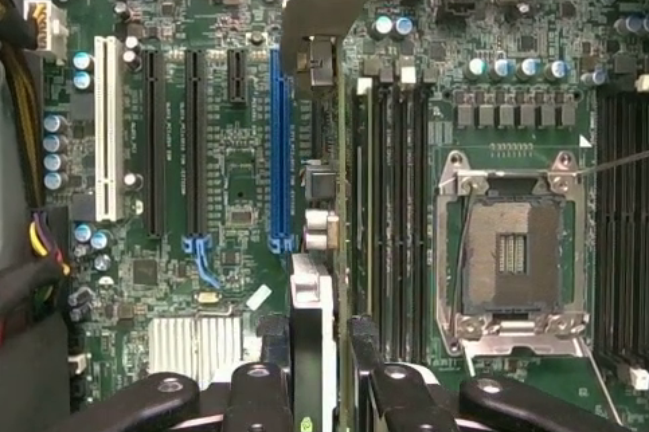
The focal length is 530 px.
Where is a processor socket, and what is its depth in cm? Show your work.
Pixel: (512, 252)
Endpoints: (511, 171), (511, 350)
Size in the image = 350 - 171 = 179 px
Physical size ~ 8.8 cm
Distance = focal length * physical size / size in the image = 530 * 8.8 / 179 = 26.1 cm
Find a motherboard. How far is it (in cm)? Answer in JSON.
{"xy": [222, 180], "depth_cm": 26.0}
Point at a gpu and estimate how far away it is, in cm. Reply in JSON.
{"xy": [313, 313], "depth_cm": 13.7}
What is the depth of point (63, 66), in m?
0.256
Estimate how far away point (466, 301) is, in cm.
26.3
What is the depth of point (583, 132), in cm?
26.6
